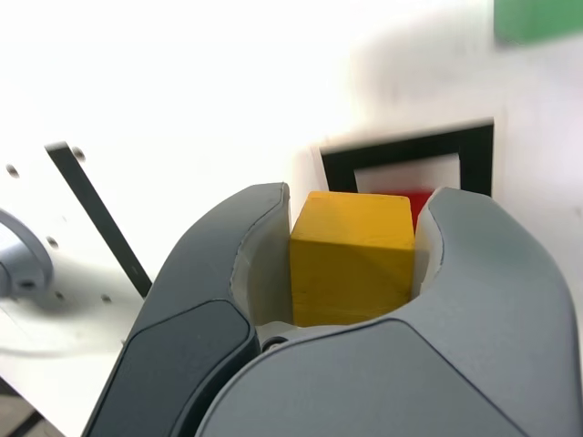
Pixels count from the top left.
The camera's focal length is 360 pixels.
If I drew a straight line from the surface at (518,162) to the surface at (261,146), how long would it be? 5.9 inches
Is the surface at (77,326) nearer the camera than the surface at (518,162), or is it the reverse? the surface at (518,162)
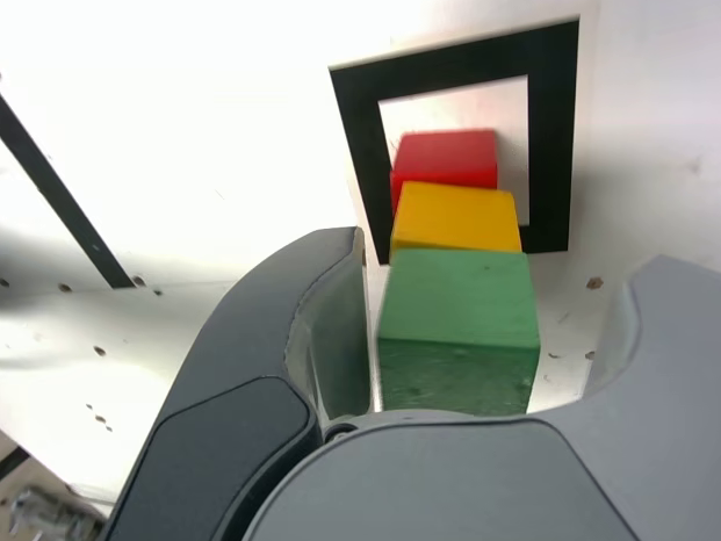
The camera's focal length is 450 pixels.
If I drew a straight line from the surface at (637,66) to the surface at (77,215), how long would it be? 11.7 inches
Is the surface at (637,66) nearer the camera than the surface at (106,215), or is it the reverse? the surface at (637,66)
